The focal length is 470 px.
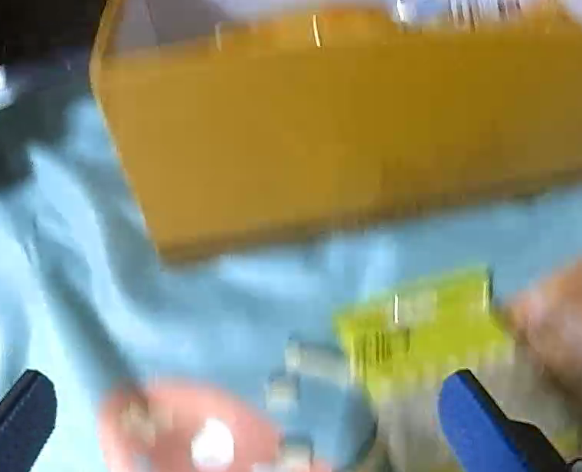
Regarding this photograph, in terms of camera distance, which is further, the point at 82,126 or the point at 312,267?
the point at 82,126

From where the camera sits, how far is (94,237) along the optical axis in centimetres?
25.3

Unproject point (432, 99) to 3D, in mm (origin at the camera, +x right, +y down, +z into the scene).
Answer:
(62, -59, 193)

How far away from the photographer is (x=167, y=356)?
21.3 cm

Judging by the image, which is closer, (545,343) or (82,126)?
(545,343)

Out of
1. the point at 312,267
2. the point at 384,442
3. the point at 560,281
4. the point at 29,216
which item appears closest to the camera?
the point at 384,442

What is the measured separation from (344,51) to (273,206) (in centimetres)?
8.4

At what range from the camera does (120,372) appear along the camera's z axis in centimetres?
20.6

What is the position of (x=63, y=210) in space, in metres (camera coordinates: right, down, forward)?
(-0.145, -0.016, 0.275)

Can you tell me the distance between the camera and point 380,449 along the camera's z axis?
17.1cm

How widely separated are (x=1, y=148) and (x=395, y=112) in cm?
31.8

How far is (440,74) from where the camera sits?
18.3 cm

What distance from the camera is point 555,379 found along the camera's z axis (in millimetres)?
170

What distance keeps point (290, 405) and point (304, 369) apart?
0.72 inches

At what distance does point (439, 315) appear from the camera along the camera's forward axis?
0.670 ft

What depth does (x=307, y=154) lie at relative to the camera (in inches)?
8.03

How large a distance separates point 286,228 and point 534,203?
156 millimetres

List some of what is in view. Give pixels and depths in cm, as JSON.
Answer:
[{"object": "yellow-green packet", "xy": [429, 334], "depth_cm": 19.5}, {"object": "blue cloth", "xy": [1, 288], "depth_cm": 24.2}]
